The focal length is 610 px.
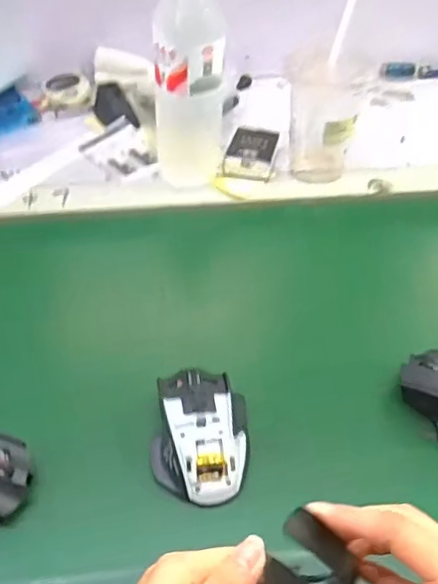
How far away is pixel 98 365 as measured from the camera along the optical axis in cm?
103.2

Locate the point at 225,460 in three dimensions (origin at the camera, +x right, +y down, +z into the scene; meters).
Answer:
(0.005, 0.124, 0.440)

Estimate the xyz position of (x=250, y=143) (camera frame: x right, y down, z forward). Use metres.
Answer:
(0.036, -0.167, 0.726)

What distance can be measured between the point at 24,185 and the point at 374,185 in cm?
39.4

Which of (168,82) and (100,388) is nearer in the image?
(168,82)

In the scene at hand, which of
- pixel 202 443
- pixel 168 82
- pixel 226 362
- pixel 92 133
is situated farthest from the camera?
pixel 226 362

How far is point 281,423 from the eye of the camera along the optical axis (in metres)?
1.06

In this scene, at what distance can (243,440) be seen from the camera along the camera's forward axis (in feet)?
1.49

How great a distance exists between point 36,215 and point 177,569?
0.49m

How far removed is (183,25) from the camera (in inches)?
23.68

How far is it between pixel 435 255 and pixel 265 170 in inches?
13.95

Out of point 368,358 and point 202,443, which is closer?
point 202,443

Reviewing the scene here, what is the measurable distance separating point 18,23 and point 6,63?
52 mm

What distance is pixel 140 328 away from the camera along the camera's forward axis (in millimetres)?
1031

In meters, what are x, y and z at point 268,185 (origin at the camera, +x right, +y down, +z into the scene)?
(0.056, -0.120, 0.722)

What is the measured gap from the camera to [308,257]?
3.265ft

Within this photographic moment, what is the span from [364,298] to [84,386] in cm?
48.9

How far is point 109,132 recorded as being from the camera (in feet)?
2.54

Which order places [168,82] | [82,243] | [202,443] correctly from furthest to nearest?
[82,243] > [168,82] > [202,443]

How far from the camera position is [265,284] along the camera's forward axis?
1.02 metres

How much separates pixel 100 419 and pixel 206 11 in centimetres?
68.2

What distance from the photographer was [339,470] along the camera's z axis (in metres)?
1.03
